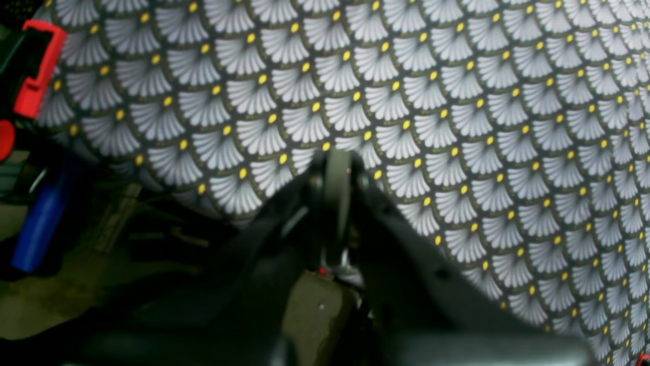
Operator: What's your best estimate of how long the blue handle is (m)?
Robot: 0.079 m
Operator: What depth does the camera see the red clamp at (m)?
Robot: 0.158 m
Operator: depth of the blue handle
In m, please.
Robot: 0.178 m
